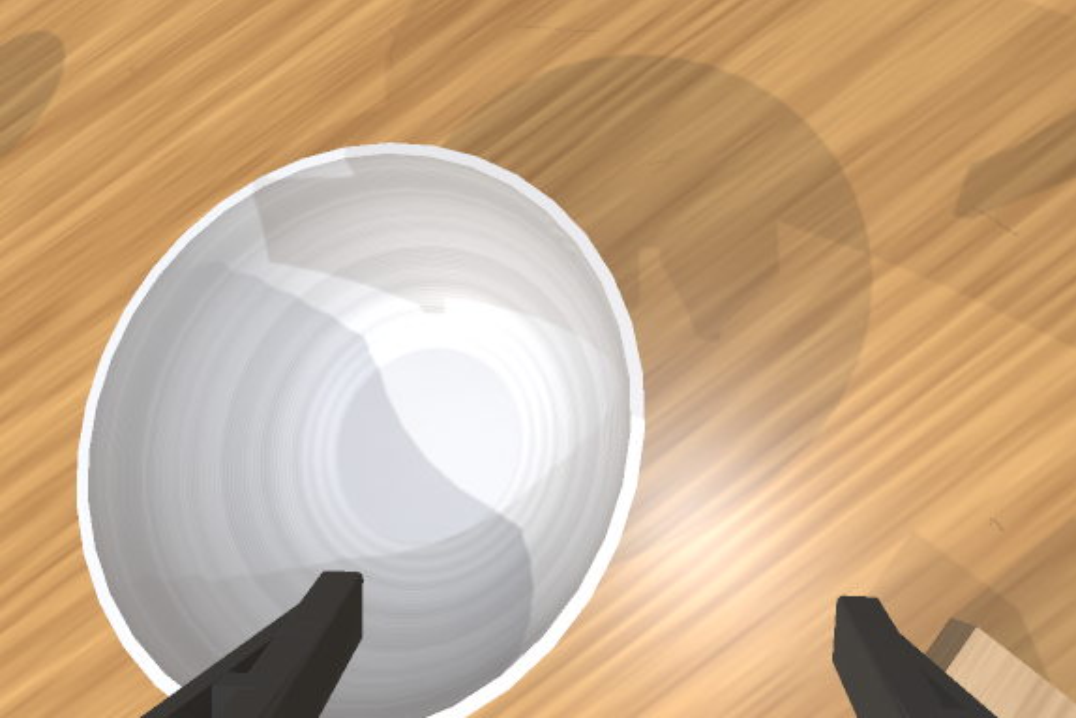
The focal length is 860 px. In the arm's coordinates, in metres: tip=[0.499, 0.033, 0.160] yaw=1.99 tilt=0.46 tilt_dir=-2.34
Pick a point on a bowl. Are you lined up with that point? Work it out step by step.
Bowl: pixel (366, 428)
Going straight down, the gripper lands at: (672, 589)
Gap right in the picture ≈ -0.089 m
Gap up in the picture ≈ 0.039 m
Picture right, in the arm's axes = (cos(yaw), sin(yaw)) = (cos(1.99), sin(1.99)) = (-0.407, 0.913)
Picture up, in the arm's axes = (-sin(yaw), cos(yaw)) = (-0.913, -0.407)
Move = gap right × picture right + gap up × picture up = -0.089 × (-0.407, 0.913) + 0.039 × (-0.913, -0.407) = (0.001, -0.097) m
Goal = tip + move = (0.499, 0.033) + (0.001, -0.097) = (0.500, -0.064) m
Distance to move = √(0.001² + (-0.097)²) = 0.097 m
Lined up (within 0.02 m)? 0.097 ≥ 0.02, so no
